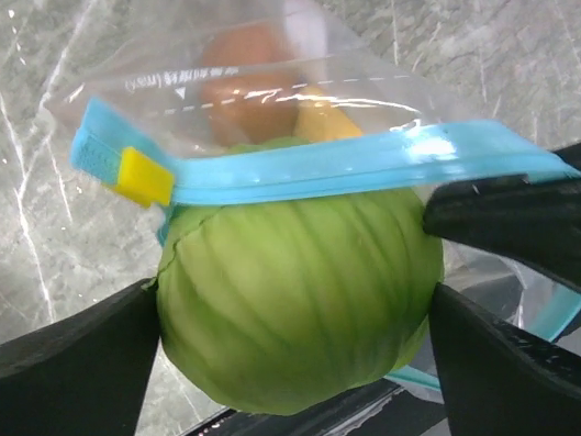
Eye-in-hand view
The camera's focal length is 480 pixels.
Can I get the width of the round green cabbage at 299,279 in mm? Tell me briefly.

74 millimetres or so.

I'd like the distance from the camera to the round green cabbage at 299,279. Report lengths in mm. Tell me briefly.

Depth: 113 millimetres.

